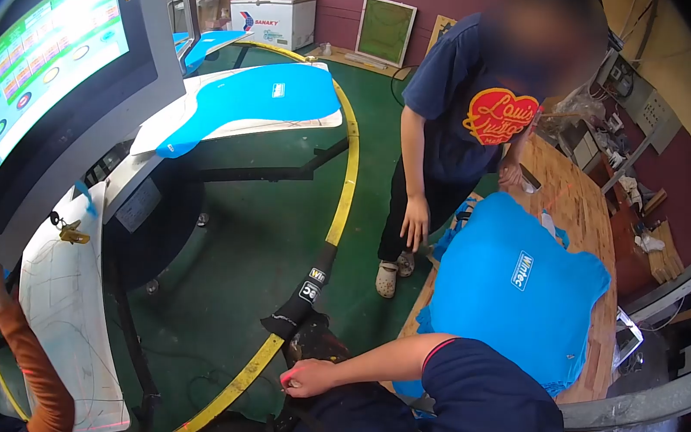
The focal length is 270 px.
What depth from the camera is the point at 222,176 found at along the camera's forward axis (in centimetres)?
119.5

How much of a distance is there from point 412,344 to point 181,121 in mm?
1104

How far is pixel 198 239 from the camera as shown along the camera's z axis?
143.8 centimetres

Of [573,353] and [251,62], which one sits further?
[251,62]

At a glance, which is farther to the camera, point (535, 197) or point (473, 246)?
point (535, 197)

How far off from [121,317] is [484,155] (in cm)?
150.5

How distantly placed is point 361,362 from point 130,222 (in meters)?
1.129

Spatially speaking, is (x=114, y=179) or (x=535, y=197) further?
(x=535, y=197)

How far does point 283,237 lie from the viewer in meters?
1.522

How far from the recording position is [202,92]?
1.018m

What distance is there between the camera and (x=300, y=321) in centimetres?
66.4

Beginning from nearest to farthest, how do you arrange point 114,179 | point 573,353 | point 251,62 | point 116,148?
1. point 573,353
2. point 114,179
3. point 116,148
4. point 251,62

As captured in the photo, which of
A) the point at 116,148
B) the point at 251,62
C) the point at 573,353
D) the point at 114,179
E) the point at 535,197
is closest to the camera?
the point at 573,353

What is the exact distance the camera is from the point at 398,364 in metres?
0.397

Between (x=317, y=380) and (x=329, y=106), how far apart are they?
0.912m

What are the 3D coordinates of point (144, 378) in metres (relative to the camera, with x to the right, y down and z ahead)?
(-0.770, 0.594, 0.643)

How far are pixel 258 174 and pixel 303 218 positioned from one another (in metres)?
0.430

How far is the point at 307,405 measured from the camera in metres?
0.471

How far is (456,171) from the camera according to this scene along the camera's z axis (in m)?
0.814

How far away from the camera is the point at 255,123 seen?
84.3 centimetres

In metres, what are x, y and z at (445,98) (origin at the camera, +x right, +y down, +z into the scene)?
(0.249, -0.301, 0.589)

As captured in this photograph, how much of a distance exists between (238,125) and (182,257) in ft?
3.201

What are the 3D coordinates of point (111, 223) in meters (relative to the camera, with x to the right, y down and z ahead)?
(-1.218, 0.007, 0.978)
